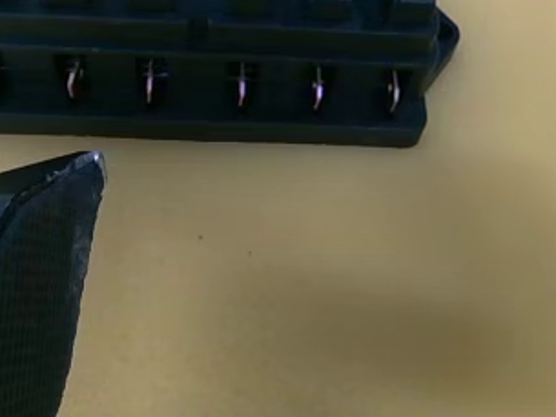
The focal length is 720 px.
Question: Using depth, how far is the point at (206, 361) from the fuse box located at (192, 30)?
Answer: 5.6cm.

Question: Using depth, how far is the point at (389, 345) from the point at (154, 0)?
Answer: 7.1cm.

Question: Using depth, how far is the point at (190, 128) from the point at (185, 232)?
Answer: 2.0cm.

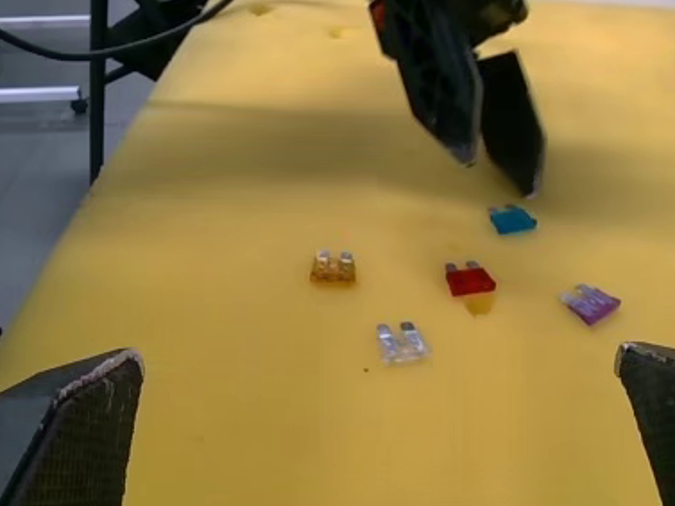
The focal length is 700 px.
Question: Using depth, how far is the point at (192, 242) from the point at (17, 404)?
Answer: 24.3cm.

Question: Using depth, how far is the point at (213, 197) from the point at (135, 365)?
Answer: 24.3cm.

Question: Using depth, how far is the point at (453, 118) from the point at (194, 86)?
Answer: 17.3cm.

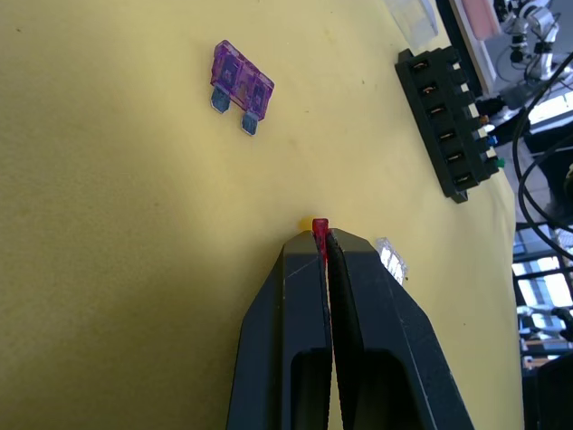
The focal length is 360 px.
Question: Using depth, how far is the point at (309, 194) from the red fuse located at (319, 227)?
Answer: 1.6cm.

Question: Using depth, how far is the point at (351, 65) from the point at (255, 182)?
Answer: 11.4cm.

Question: Using depth, how far is the point at (281, 103) from the point at (292, 36)?
Answer: 4.0cm.

